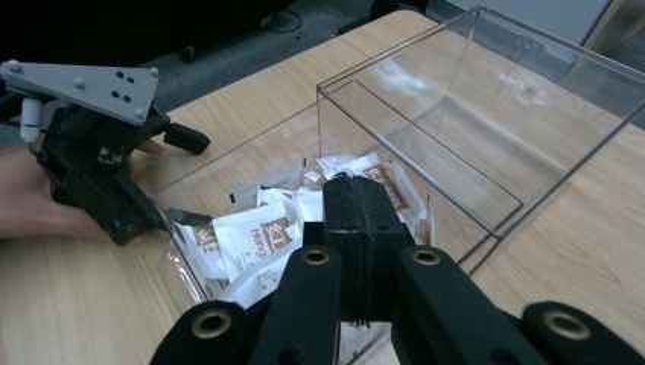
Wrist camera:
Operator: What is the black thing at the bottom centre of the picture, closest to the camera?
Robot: A robot gripper
Operator: Identify whichever of the sachets near x=262, y=231 and the surface at x=297, y=23 lies farther from the camera. Reply in plain English.
Robot: The surface at x=297, y=23 is farther.
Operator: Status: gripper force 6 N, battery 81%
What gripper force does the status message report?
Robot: 6 N
Operator: In the actual world, the surface at x=297, y=23 is how far from the sachets near x=262, y=231 in mm? Reply in plain English.
Robot: About 1570 millimetres.
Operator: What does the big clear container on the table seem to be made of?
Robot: It seems to be made of transparent plastic.
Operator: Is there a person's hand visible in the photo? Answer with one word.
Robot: Yes
